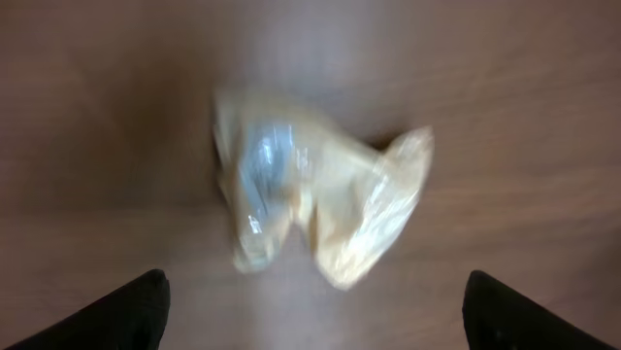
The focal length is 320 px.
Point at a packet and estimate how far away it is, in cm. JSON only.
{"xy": [310, 199], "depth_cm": 26.1}
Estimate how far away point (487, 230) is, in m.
0.354
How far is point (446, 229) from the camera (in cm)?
34.3
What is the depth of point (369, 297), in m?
0.349
